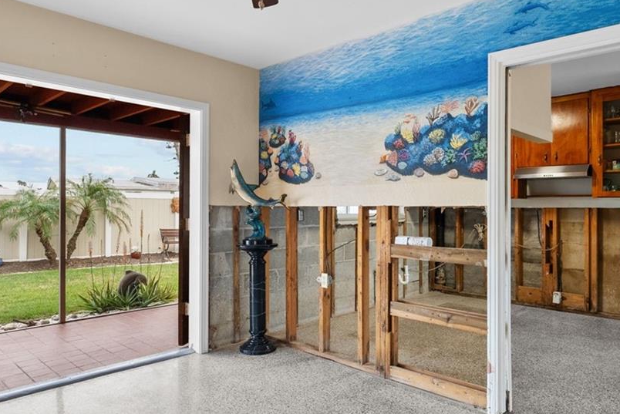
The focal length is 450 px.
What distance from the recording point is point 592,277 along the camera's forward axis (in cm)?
544

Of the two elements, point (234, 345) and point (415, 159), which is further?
point (234, 345)

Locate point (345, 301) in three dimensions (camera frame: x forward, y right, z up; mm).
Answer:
(5420, 446, -1163)

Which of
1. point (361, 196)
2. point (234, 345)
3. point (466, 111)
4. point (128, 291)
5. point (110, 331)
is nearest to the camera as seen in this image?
point (466, 111)

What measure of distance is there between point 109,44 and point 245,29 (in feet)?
3.37

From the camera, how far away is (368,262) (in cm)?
369

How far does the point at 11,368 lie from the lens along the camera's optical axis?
3.83 meters

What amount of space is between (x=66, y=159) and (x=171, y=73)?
268 centimetres

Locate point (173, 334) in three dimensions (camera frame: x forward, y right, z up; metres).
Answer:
(4.91, -1.46, -1.40)

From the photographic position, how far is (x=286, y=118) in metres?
4.30

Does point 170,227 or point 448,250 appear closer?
point 448,250

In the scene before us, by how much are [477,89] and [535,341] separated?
2.78 m

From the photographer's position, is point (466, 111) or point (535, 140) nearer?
point (466, 111)

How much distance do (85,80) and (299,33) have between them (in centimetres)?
162

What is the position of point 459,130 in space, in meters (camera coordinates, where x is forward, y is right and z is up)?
(3.01, 1.01, 0.50)

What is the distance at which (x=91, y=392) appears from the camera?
326cm

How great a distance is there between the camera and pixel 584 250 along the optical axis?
5505 mm

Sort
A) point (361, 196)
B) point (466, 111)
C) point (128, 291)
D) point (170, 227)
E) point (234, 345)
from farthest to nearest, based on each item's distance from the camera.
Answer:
point (170, 227), point (128, 291), point (234, 345), point (361, 196), point (466, 111)

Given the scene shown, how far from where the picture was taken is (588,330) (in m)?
4.74

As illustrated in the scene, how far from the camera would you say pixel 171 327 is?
5.31 metres

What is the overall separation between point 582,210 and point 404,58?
148 inches

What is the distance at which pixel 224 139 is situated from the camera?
4267mm

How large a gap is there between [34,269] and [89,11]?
4.84 metres
